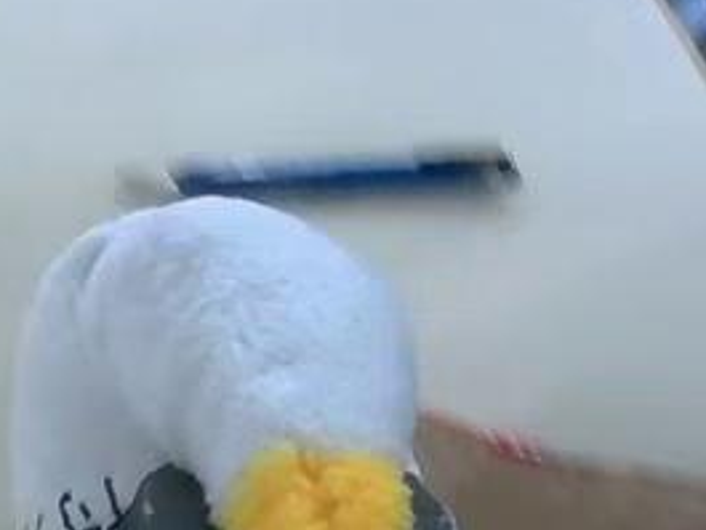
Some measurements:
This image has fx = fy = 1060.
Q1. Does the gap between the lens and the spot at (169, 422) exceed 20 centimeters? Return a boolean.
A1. false

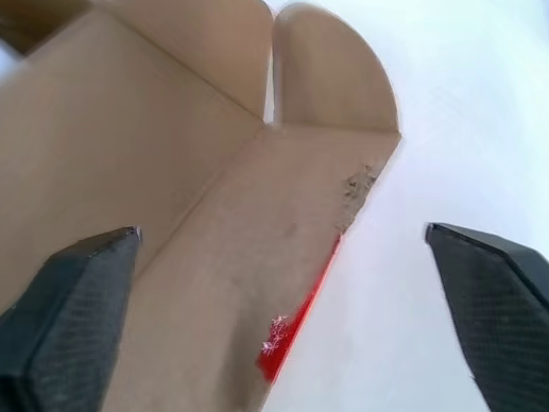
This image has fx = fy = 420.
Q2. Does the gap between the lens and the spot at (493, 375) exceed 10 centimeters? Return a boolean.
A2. false

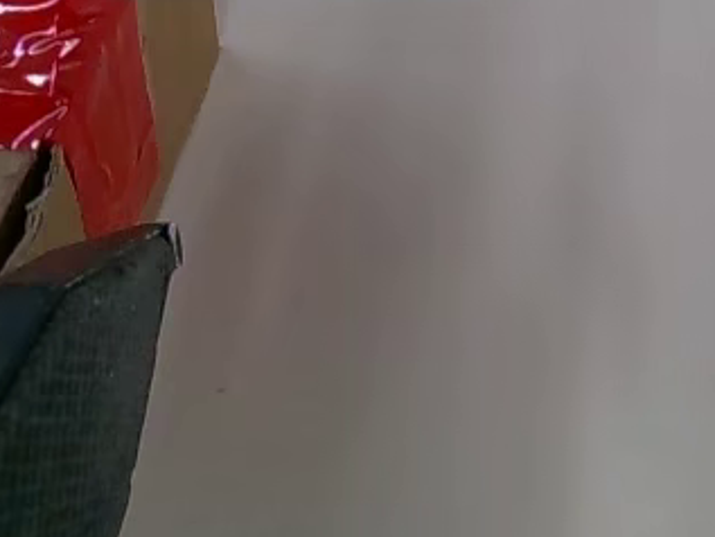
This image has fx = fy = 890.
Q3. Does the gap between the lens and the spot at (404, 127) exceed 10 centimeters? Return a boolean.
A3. true

